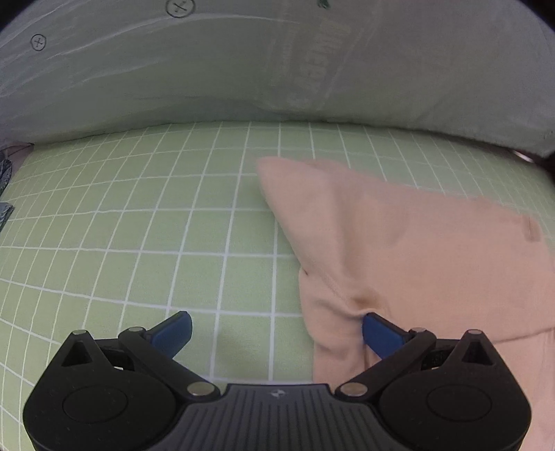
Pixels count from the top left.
How far back from the lens is the green grid mat at 156,226? [cm] Use a full sentence.
Answer:
The distance from the camera to the green grid mat at 156,226 comes out to 21.7 centimetres.
Depth check: which is nearer the camera, the peach garment at 399,243 or pixel 64,164? Use a full sentence.
Answer:
Out of the peach garment at 399,243 and pixel 64,164, closest to the camera is the peach garment at 399,243.
What is the true 3D distance from the green grid mat at 156,226 to the peach garment at 399,243? [cm] Use a full sentence.
Answer:
In the real scene, the green grid mat at 156,226 and the peach garment at 399,243 are separated by 21.5 centimetres, point to point.
What is the depth value of pixel 116,172? [cm] Tell me briefly.
Answer:
Pixel 116,172 lies at roughly 26.0 centimetres from the camera.
Guess how far pixel 364,218 is from the lens. [cm] Tell me briefly.
Answer:
Pixel 364,218 is at a depth of 20.6 centimetres.
How far is pixel 327,368 from me, looking through this camera? [cm] Tell me briefly.
Answer:
Pixel 327,368 lies at roughly 15.3 centimetres from the camera.
